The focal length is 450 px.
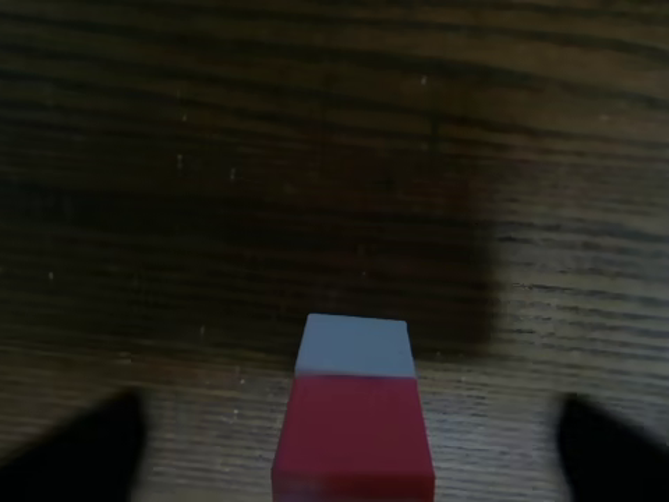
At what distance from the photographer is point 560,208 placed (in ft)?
0.352

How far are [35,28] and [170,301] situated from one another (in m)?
0.071

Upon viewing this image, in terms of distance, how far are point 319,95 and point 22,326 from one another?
0.102 meters

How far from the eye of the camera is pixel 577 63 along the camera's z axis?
0.098 m

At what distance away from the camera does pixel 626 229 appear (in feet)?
0.354

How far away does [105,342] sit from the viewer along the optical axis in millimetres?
125

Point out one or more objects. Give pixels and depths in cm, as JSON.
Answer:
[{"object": "pale grey cube", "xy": [354, 346], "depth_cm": 10.5}, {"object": "red cube", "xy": [354, 453], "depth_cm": 7.3}]

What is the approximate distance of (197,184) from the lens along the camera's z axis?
0.365 ft

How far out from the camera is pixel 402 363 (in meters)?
0.099

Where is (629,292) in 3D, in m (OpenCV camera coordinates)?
(0.075, 0.010, 0.112)

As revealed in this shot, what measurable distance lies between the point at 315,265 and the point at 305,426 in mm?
46

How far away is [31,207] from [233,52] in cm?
6.5

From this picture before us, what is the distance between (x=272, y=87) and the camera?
0.104m

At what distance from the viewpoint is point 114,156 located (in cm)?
11.1

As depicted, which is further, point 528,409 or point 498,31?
point 528,409

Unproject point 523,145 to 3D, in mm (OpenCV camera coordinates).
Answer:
(44, -25, 104)

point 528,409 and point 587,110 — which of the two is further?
point 528,409
